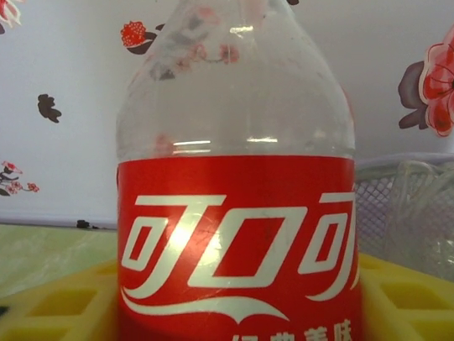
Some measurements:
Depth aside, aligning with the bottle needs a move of 0.001 metres left and 0.044 metres up.
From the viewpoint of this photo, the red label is 0.061 metres away.
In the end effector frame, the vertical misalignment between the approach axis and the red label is 0.029 metres up.
